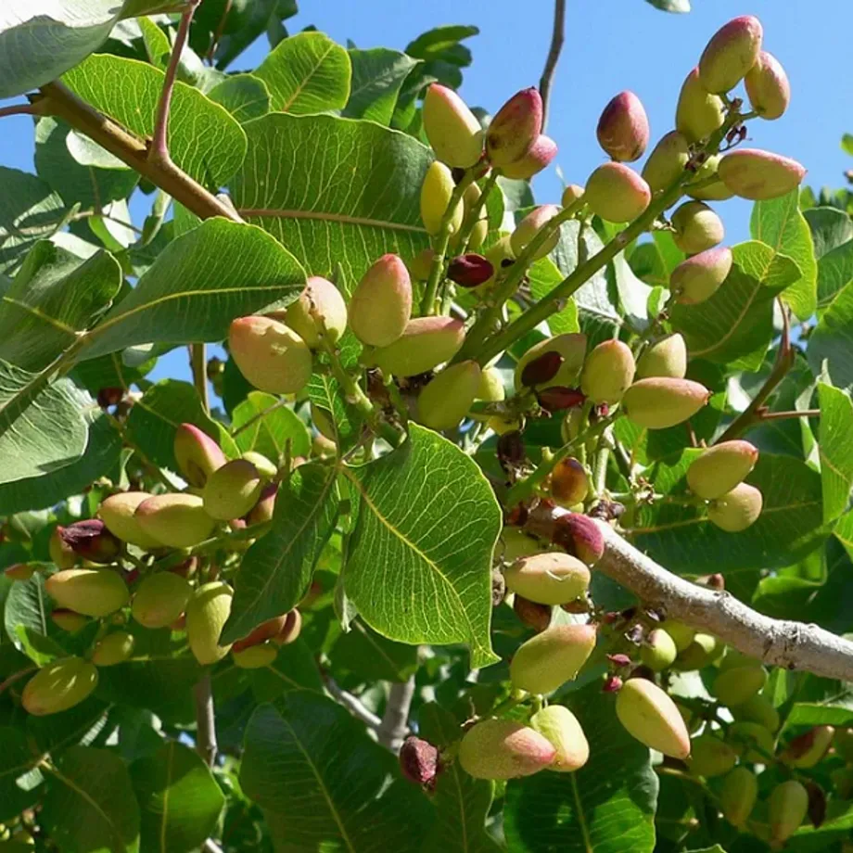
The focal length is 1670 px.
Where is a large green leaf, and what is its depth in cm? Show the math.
Pixel: (424, 545)
Endpoints: (413, 425), (437, 643)
Apparent span = √((437 - 413)² + (643 - 425)²) = 219 px
Physical span ≈ 4.7 cm
Distance from the camera = focal length · physical span / apparent span = 1670 · 4.7 / 219 = 35.8 cm
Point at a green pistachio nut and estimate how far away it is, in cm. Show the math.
Pixel: (503, 750)
Endpoints: (459, 750), (556, 751)
Apparent span = √((556 - 459)² + (751 - 750)²) = 97 px
Physical span ≈ 2.1 cm
Distance from the camera = focal length · physical span / apparent span = 1670 · 2.1 / 97 = 36.2 cm
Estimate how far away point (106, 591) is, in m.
0.421
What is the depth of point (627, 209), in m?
0.394
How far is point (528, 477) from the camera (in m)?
0.389
